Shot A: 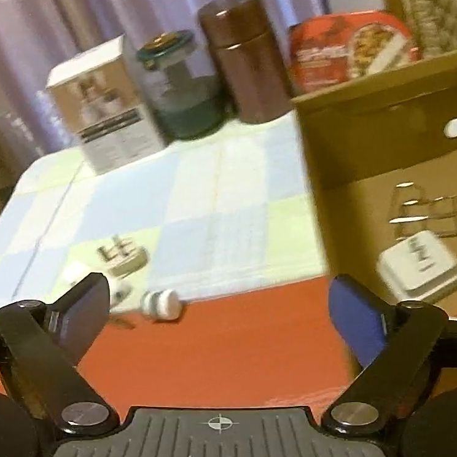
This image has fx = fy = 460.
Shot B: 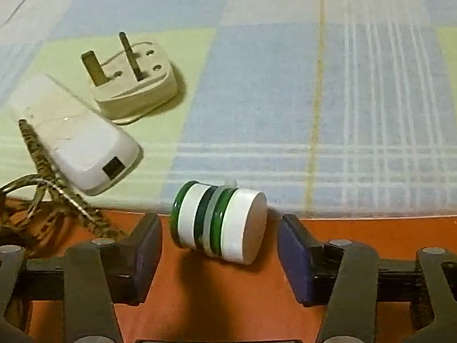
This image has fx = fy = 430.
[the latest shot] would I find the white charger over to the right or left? left
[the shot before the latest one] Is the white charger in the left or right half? right
